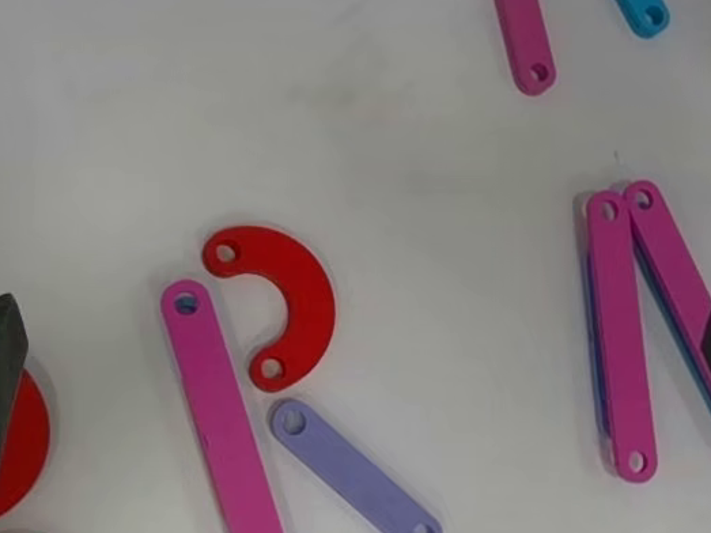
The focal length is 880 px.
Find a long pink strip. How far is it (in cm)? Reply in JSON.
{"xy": [628, 416], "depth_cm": 38.2}
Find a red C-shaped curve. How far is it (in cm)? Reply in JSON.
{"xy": [253, 249], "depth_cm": 36.0}
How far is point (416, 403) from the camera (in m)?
0.37
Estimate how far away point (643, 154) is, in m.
0.41
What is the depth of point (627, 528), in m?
0.39
